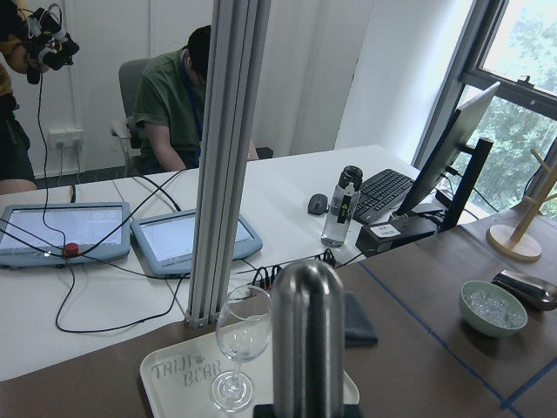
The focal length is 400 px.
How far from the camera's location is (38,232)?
977 millimetres

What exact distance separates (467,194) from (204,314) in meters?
0.90

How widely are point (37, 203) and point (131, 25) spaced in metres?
1.49

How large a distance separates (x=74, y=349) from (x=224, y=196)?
45.1 cm

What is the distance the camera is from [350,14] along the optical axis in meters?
2.23

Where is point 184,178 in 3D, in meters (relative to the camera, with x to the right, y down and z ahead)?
(-0.316, -0.111, 1.348)

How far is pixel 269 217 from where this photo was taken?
1.25 metres

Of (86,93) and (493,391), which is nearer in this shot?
(493,391)

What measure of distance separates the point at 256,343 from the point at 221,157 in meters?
0.26

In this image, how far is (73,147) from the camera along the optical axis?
236.3 cm

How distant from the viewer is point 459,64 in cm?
280.8

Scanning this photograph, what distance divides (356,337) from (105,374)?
0.43 metres

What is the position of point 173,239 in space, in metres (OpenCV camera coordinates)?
(-0.270, 0.073, 1.036)

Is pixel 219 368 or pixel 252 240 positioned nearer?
pixel 219 368

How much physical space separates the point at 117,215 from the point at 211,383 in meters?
0.61

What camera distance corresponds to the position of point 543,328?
0.88 meters

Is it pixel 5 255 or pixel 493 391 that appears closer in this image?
pixel 493 391

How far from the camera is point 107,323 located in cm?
82.5

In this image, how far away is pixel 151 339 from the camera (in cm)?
68.6

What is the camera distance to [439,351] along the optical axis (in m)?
0.78

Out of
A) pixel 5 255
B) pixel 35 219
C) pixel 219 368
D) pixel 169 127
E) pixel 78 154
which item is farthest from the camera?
pixel 78 154

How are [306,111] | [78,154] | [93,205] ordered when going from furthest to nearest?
[306,111] > [78,154] > [93,205]

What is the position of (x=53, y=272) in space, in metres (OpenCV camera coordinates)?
(-0.511, 0.138, 0.915)
